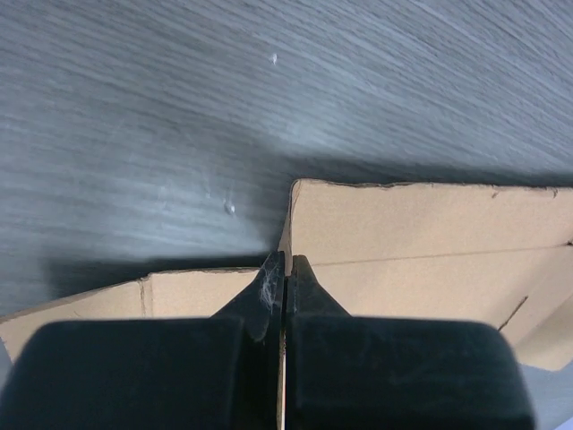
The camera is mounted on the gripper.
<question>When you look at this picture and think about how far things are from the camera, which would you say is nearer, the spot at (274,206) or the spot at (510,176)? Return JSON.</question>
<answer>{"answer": "spot at (274,206)"}</answer>
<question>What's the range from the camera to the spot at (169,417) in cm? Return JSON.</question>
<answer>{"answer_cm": 2.9}</answer>
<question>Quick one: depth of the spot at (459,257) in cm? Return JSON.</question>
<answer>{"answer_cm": 24.9}</answer>
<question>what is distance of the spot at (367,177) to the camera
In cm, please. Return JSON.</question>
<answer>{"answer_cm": 18.7}</answer>
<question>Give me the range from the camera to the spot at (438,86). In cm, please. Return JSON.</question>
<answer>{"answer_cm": 16.6}</answer>
